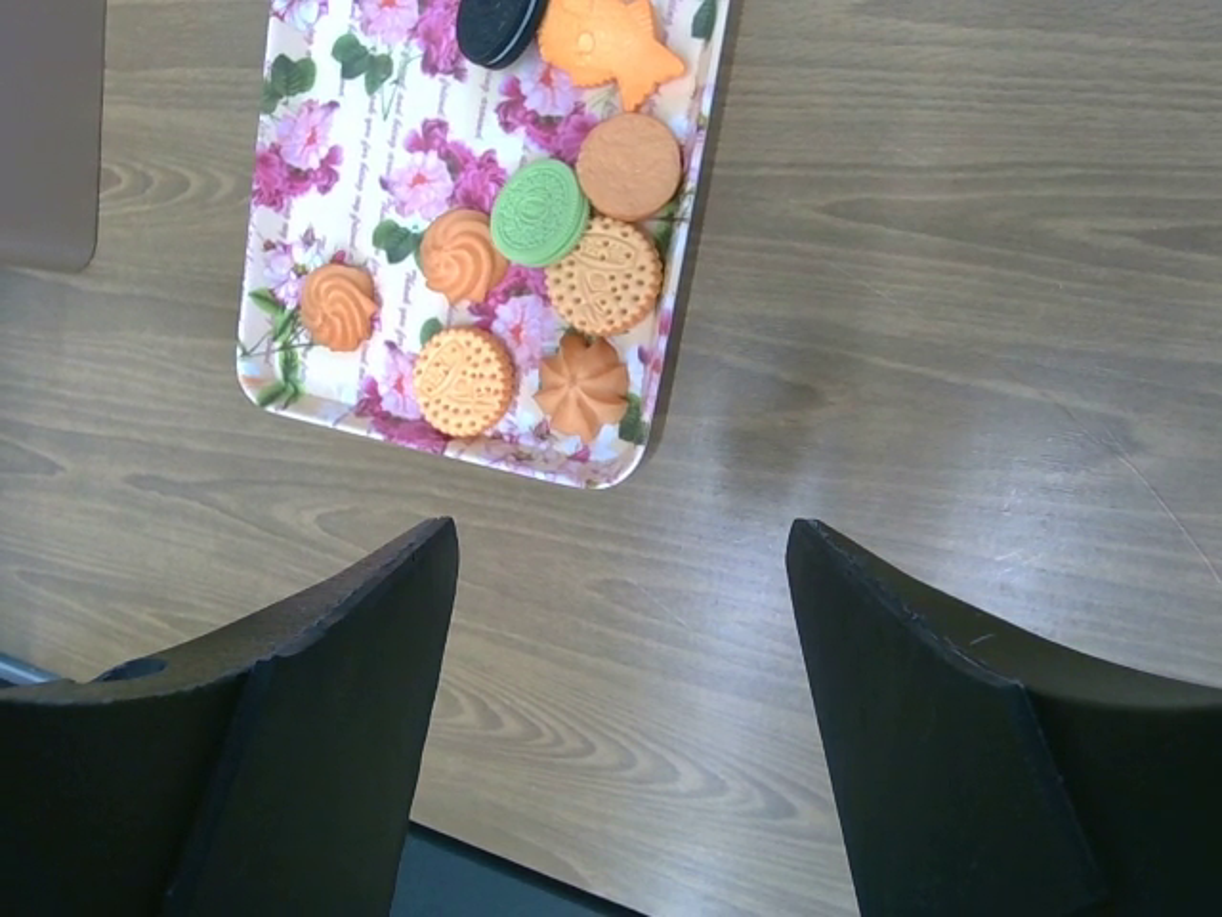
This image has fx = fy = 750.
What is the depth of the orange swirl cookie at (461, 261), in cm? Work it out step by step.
Physical size ≈ 3.9 cm
Edges: (442, 216), (479, 301)
Apparent size = √((479 − 442)² + (301 − 216)²) = 93 px
Distance = focal length × physical size ÷ apparent size = 750 × 3.9 ÷ 93 = 31.5 cm
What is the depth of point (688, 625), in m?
0.318
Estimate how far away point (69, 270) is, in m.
0.411
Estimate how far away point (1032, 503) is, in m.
0.271
